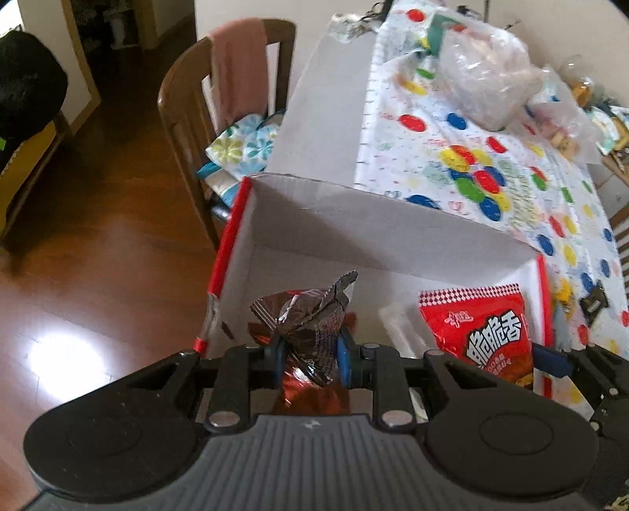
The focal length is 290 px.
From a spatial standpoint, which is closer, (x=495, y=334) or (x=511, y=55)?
(x=495, y=334)

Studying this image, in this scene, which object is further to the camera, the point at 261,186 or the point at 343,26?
the point at 343,26

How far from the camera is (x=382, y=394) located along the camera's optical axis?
0.07 metres

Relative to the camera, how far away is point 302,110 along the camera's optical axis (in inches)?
15.59

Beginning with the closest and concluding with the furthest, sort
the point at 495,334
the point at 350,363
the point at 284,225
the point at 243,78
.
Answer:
the point at 350,363 → the point at 495,334 → the point at 284,225 → the point at 243,78

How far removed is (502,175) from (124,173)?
4.836 ft

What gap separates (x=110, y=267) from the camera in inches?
38.92

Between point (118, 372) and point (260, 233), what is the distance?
0.97 metres

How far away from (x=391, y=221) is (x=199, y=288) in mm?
921

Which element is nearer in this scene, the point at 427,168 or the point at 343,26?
the point at 427,168

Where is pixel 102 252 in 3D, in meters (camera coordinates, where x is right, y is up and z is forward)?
(-0.873, 0.036, 1.006)

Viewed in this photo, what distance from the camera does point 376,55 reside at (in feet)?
1.62

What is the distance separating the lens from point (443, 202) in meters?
0.36

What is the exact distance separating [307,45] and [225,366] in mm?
1025

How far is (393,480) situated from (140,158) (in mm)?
1555

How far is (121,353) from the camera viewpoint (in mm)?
873

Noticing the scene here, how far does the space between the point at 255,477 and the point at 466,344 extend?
163mm

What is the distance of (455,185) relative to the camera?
1.229 feet

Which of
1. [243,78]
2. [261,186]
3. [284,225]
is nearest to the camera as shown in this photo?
[261,186]

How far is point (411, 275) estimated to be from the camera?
0.989 ft

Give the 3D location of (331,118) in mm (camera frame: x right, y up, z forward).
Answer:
(30, 209, 395)

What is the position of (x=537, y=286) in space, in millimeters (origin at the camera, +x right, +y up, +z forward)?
(210, -23, 214)

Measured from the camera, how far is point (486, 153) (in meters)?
0.42
